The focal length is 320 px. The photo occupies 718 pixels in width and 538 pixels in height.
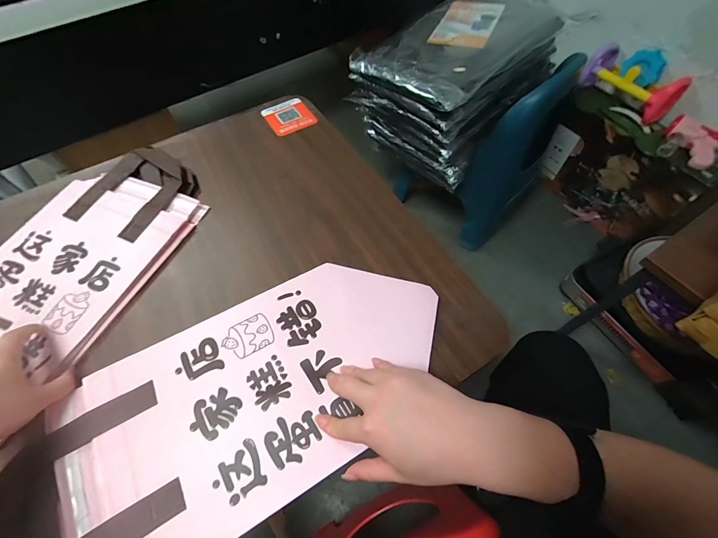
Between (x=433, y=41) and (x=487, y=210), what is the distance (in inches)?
19.50

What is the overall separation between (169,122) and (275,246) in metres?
1.088

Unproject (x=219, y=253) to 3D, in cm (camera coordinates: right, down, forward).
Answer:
(-19.4, -2.1, 44.6)

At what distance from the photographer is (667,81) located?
31.53 inches

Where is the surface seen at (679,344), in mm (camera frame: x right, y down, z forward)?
(792, 187, 794)

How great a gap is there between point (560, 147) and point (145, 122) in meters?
1.486

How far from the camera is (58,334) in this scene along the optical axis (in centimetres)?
38.3

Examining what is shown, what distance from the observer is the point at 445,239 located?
1216mm

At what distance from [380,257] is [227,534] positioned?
12.90 inches

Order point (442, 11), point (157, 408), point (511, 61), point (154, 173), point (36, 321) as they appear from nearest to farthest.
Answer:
point (157, 408), point (36, 321), point (154, 173), point (511, 61), point (442, 11)

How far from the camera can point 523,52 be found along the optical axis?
75.5 centimetres

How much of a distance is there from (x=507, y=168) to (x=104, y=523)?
1.039m

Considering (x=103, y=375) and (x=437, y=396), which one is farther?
(x=103, y=375)

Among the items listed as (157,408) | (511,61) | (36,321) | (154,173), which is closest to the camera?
(157,408)

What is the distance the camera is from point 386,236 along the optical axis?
0.456m

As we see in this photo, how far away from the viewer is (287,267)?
43.3 cm

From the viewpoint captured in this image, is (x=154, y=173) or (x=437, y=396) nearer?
(x=437, y=396)

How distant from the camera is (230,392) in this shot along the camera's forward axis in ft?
1.116

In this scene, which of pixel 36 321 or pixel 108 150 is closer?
pixel 36 321

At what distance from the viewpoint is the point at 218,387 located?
0.342 meters

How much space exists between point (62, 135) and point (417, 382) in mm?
1330

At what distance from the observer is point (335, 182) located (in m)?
0.516

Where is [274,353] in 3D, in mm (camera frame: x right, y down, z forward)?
(-95, 95, 362)
